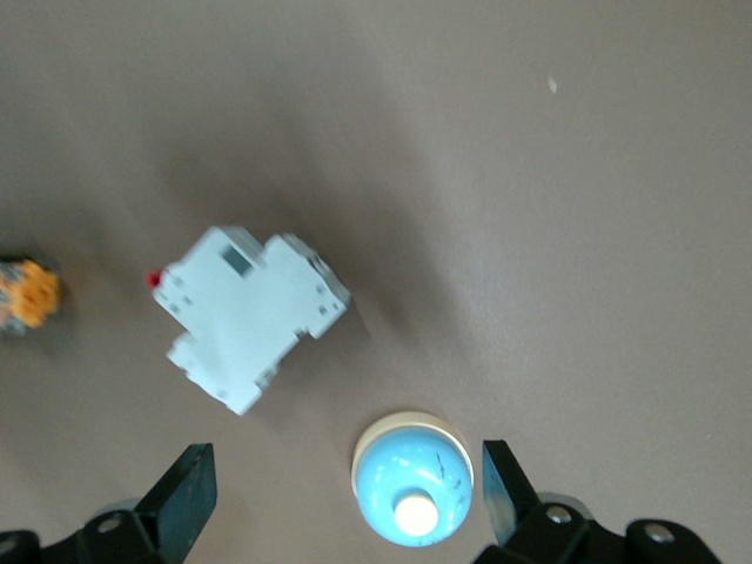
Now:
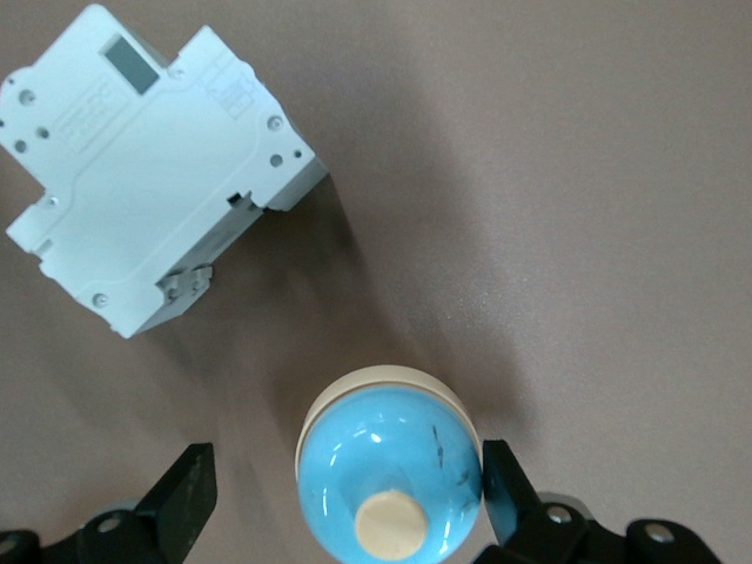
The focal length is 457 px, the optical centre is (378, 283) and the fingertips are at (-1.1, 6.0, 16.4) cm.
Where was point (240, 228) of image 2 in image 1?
[300, 345]
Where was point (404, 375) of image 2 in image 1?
[416, 419]
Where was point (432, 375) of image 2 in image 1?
[438, 416]
